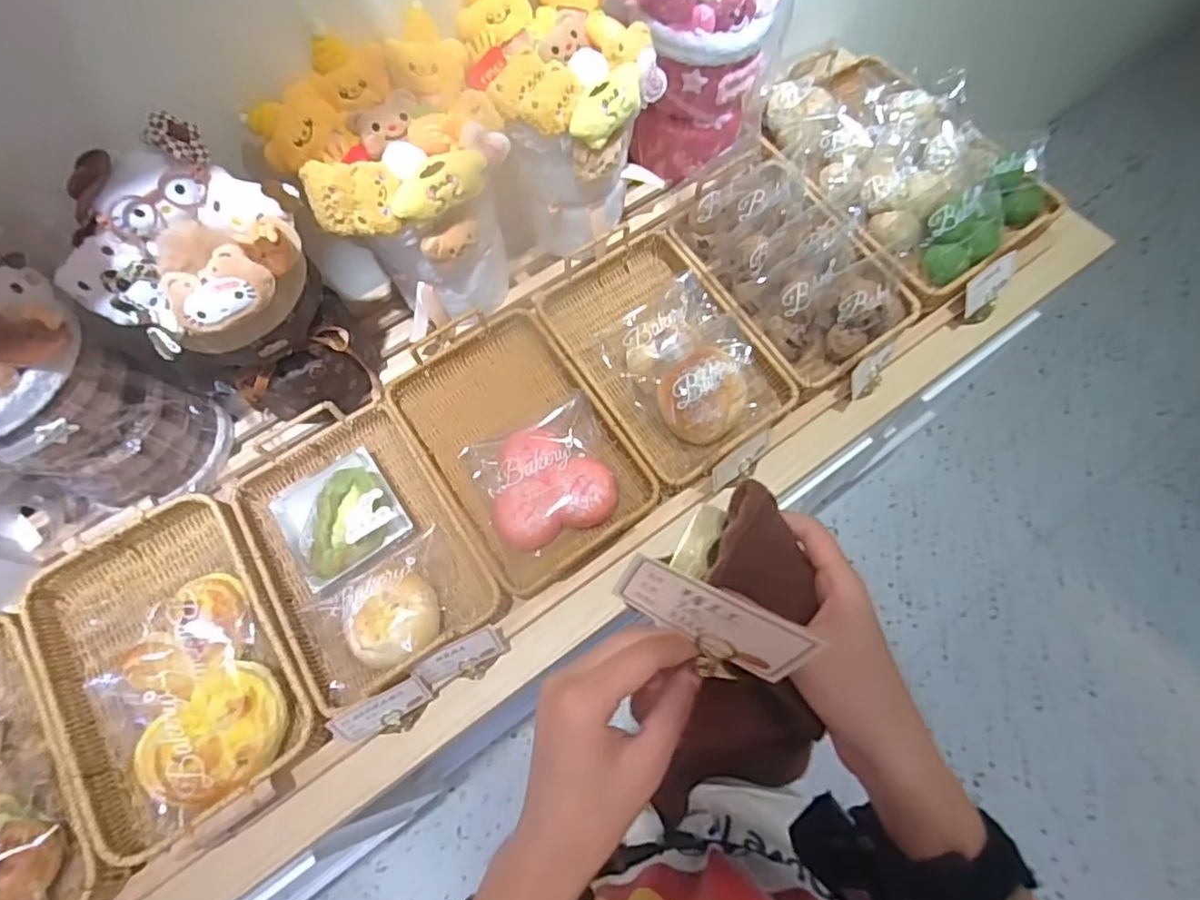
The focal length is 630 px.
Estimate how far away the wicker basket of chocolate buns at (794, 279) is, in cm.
79.2
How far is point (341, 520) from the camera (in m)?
0.67
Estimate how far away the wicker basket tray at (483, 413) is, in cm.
73.1
